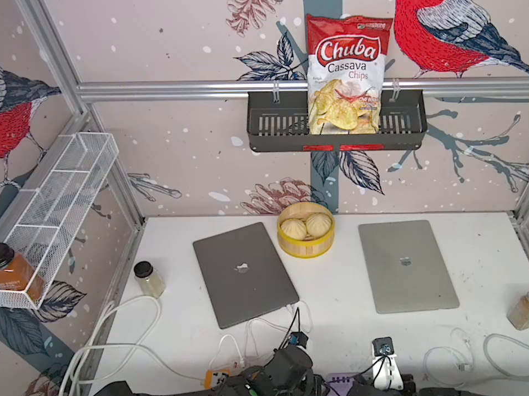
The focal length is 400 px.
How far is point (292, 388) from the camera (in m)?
0.692
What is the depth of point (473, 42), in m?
0.908
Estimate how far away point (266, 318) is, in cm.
100.7
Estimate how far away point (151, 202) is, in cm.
123.5
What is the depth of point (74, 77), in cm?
92.0
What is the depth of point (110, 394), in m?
0.469
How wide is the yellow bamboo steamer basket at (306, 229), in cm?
16.3
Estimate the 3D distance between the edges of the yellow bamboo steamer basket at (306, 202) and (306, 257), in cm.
18.6
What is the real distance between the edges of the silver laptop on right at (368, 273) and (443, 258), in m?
0.216
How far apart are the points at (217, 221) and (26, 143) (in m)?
0.534
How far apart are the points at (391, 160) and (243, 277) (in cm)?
53.5
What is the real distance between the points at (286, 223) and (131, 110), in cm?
48.4
